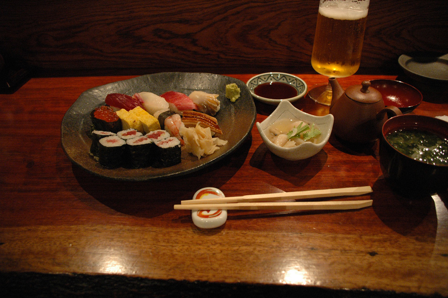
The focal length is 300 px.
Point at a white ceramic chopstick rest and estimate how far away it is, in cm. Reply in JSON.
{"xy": [208, 214], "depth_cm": 32.5}
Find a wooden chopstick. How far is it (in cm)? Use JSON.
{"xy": [278, 205], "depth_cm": 33.4}
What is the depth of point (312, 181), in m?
0.374
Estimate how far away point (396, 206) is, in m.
0.337
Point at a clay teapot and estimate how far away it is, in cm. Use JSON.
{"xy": [359, 112], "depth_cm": 37.9}
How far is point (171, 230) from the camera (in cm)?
32.5
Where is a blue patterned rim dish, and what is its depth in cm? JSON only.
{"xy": [279, 79], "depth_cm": 54.5}
